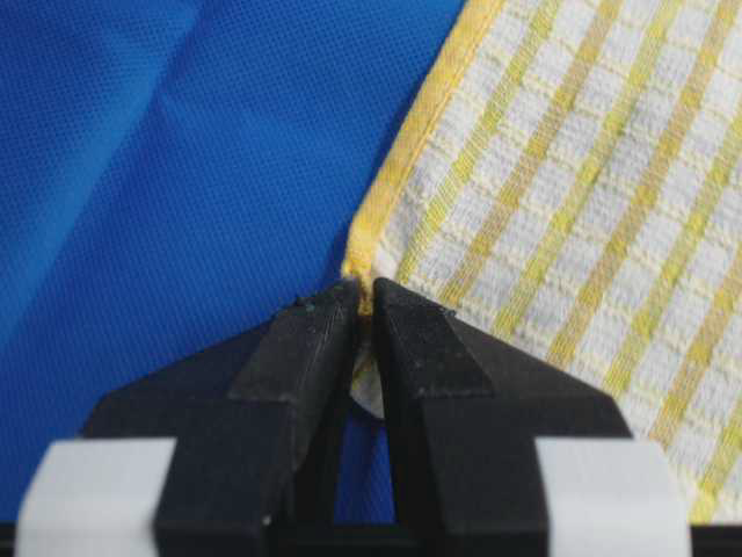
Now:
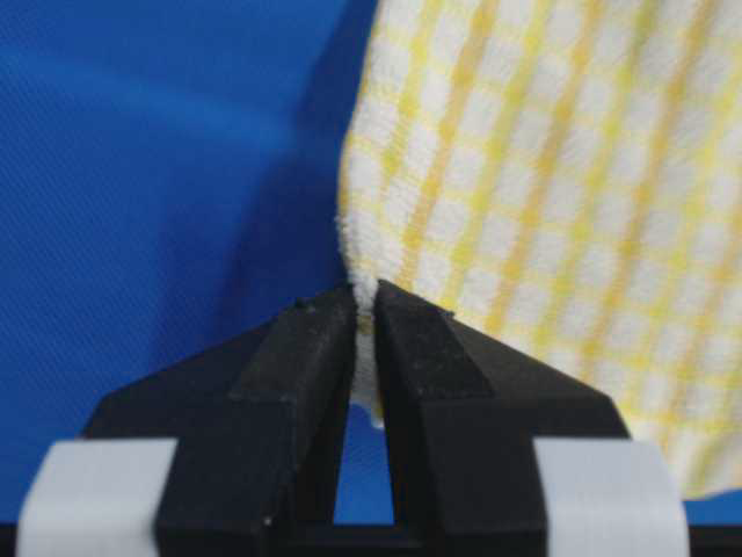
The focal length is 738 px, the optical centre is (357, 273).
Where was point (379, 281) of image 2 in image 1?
moved
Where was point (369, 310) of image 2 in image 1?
moved
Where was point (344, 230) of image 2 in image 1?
moved
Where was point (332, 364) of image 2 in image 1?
on the gripper
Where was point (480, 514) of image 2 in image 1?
on the gripper
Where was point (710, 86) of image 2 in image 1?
out of view
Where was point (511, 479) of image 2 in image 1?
on the gripper
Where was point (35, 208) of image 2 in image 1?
hidden
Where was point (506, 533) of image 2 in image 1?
on the gripper
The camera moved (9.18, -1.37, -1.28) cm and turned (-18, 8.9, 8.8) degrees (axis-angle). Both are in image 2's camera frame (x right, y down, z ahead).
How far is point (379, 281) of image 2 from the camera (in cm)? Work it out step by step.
Same point in image 1: it moved, so can't triangulate
Depth ≈ 16.0 cm
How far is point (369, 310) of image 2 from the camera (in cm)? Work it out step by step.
Same point in image 1: it moved, so can't triangulate
Depth ≈ 15.7 cm
